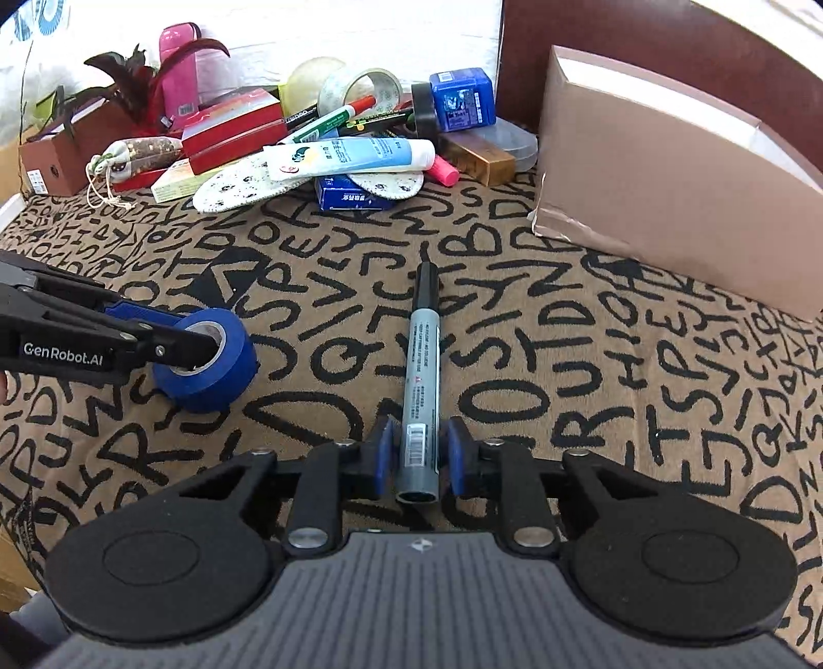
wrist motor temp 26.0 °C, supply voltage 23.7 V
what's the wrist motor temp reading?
26.0 °C
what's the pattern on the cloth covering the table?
It's covered in scattered black letters on a brown background.
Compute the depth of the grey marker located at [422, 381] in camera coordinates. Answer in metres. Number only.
0.170
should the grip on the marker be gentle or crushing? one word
Gentle
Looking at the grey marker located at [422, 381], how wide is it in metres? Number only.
0.016
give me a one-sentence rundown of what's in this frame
A gripper is lined up with a capped marker on a patterned cloth, while another gripper at the left holds a roll of blue tape and a pile of assorted items and a cardboard box sit behind.
